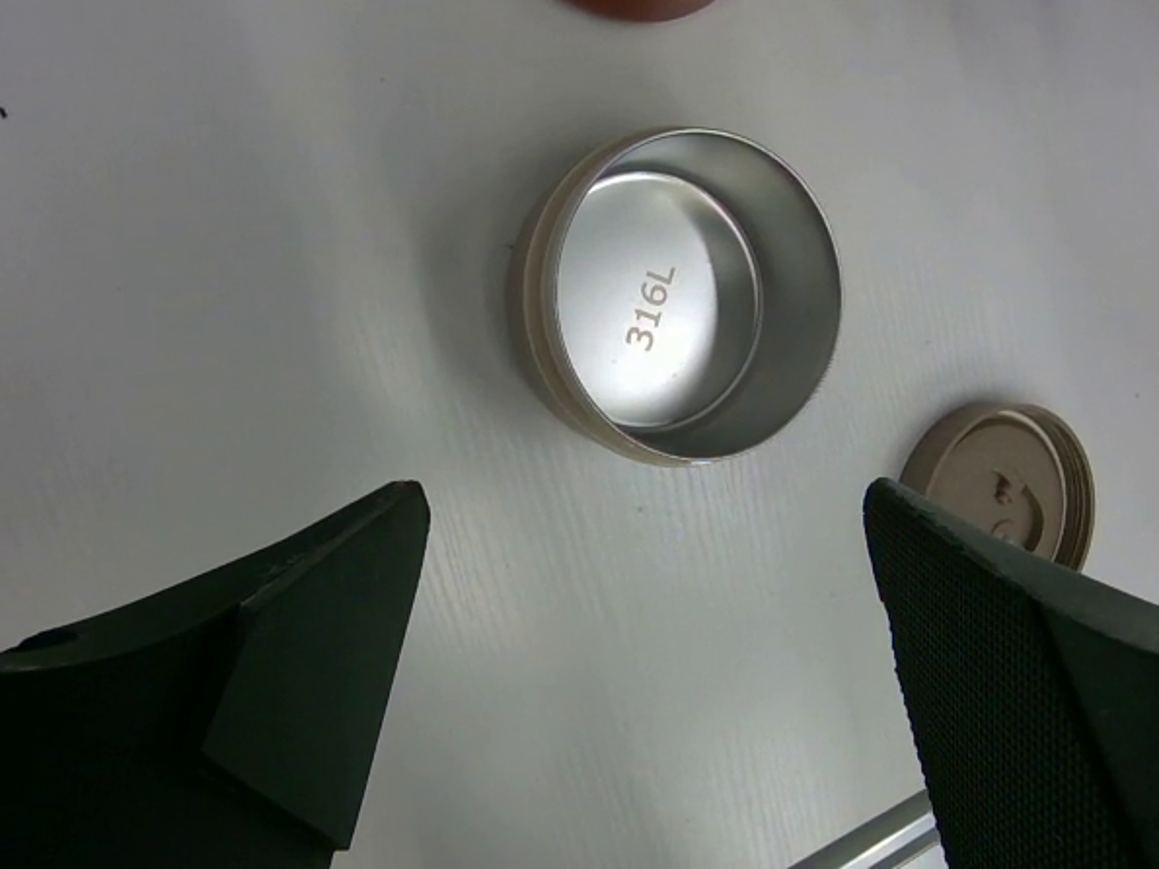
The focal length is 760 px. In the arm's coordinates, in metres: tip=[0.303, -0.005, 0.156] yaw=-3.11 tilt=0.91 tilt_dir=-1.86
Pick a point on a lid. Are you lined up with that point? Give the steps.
Lid: pixel (1006, 468)
Spot straight below the gripper: (498, 444)
Error right in the image ≈ 0.249 m
Error up in the image ≈ -0.020 m
Image right, in the arm's axes = (cos(yaw), sin(yaw)) = (cos(-3.11), sin(-3.11)) = (-1.000, -0.032)
Image up, in the arm's axes = (-sin(yaw), cos(yaw)) = (0.032, -1.000)
Move = error right × image right + error up × image up = 0.249 × (-1.000, -0.032) + (-0.020) × (0.032, -1.000) = (-0.250, 0.012) m
Goal = tip + move = (0.303, -0.005) + (-0.250, 0.012) = (0.053, 0.007) m
Distance to move = √((-0.250)² + 0.012²) = 0.250 m
Lined up (within 0.02 m)? 0.250 ≥ 0.02, so no
